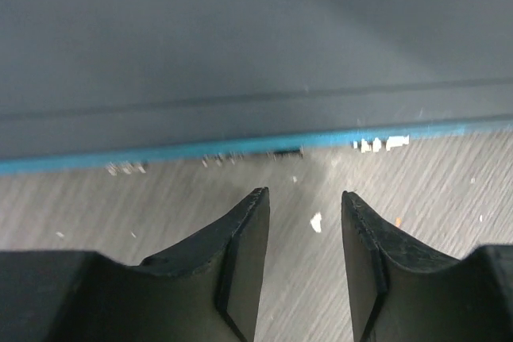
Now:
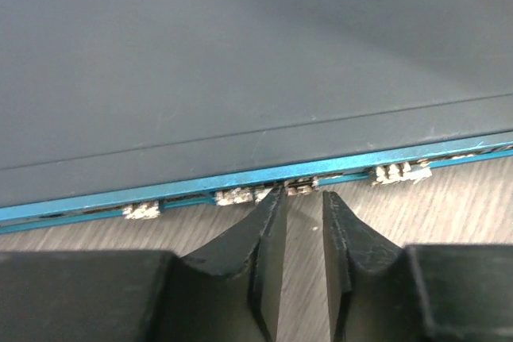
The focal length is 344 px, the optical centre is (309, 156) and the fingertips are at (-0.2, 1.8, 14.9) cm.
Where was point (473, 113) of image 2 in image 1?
[465, 98]
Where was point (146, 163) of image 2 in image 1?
[126, 126]
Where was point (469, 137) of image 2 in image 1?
[455, 121]
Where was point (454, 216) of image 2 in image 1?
[422, 173]
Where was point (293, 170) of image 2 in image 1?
[282, 142]
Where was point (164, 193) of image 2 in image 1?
[149, 157]
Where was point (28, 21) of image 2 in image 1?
out of view
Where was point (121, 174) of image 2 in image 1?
[99, 136]
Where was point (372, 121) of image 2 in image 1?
[364, 98]
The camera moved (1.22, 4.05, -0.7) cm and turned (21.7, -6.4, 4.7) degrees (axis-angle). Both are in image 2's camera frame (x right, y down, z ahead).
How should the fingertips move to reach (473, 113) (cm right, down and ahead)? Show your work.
In image 1: (465, 98)
Lens distortion: small
Corrected for the turn = (465, 98) rotated by (-21.7, 6.4, -4.7) degrees = (514, 215)
Disparity in y = 215 - 113 = 102 px
Pixels from centre = 215 - 156 = 59 px
Depth = (focal length × move down - pixels from centre × move ahead) / disparity = (344 × 4.05 - 59 × (-0.7)) / 102 = (1393.2 - (-41.3)) / 102 = 1434.5 / 102 = 14.1 cm
Right of the camera = (x - centre x) × depth / focal length = (473 - 309) × 14.1 / 344 = 6.7 cm
Down from the camera = (y - centre y) × depth / focal length = (113 - 156) × 14.1 / 344 = -1.8 cm
From the fingertips = (right, down, depth) - fingertips = (6.7, -1.8, 14.1) - (-0.2, 1.8, 14.9) = (6.9, -3.6, -0.8) cm
Between the fingers? no
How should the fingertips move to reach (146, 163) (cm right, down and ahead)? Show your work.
In image 1: (126, 126)
Lens distortion: small
Corrected for the turn = (126, 126) rotated by (-21.7, 6.4, -4.7) degrees = (169, 271)
Disparity in y = 271 - 163 = 108 px
Pixels from centre = 271 - 156 = 115 px
Depth = (focal length × move down - pixels from centre × move ahead) / disparity = (344 × 4.05 - 115 × (-0.7)) / 108 = (1393.2 - (-80.5)) / 108 = 1473.7 / 108 = 13.6 cm
Right of the camera = (x - centre x) × depth / focal length = (146 - 309) × 13.6 / 344 = -6.4 cm
Down from the camera = (y - centre y) × depth / focal length = (163 - 156) × 13.6 / 344 = 0.3 cm
From the fingertips = (right, down, depth) - fingertips = (-6.4, 0.3, 13.6) - (-0.2, 1.8, 14.9) = (-6.2, -1.5, -1.3) cm
Between the fingers? no
